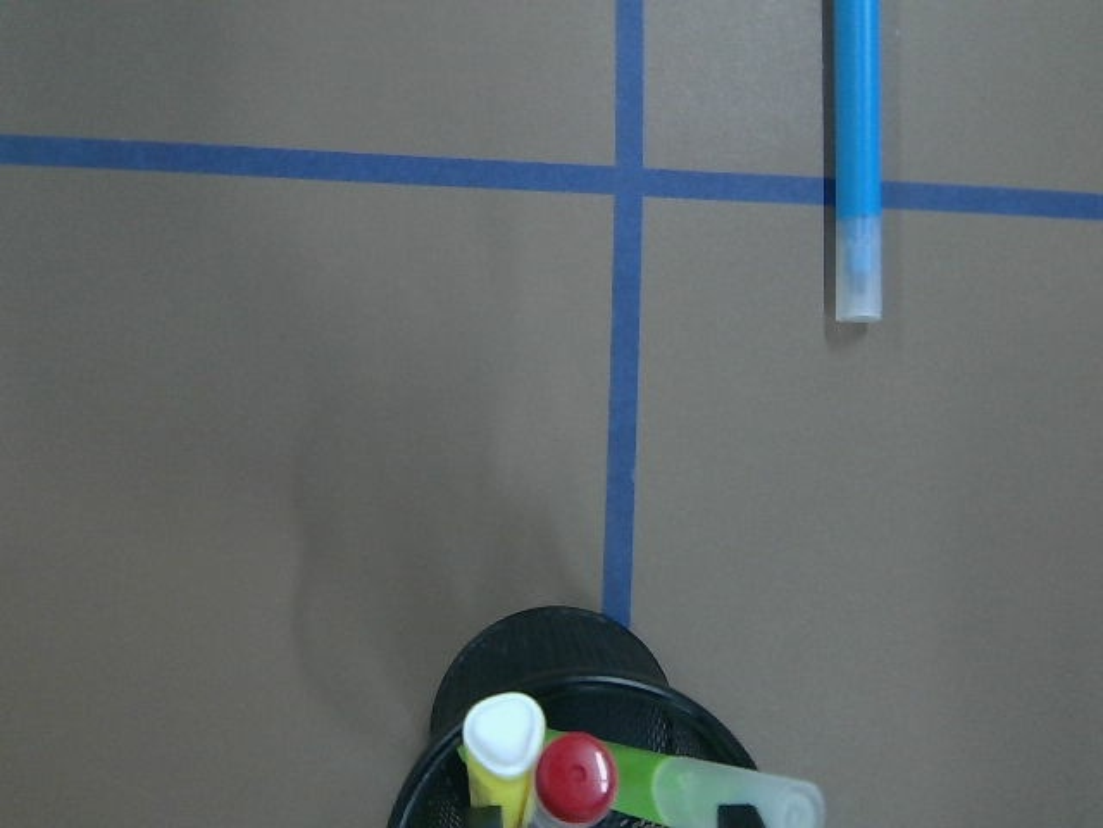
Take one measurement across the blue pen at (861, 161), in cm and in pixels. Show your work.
Actual size ≈ 1.4 cm
Endpoints: (837, 161), (880, 161)
Size in pixels = 880 - 837 = 43 px
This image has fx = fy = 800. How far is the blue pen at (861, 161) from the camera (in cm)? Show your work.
Depth = focal length × actual size / size in pixels = 800 × 1.4 / 43 = 26.0 cm
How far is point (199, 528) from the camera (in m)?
0.266
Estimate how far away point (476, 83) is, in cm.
27.9
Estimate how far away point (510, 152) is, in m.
0.279
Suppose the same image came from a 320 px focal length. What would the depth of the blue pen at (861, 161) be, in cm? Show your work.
Depth = focal length × actual size / size in pixels = 320 × 1.4 / 43 = 10.4 cm
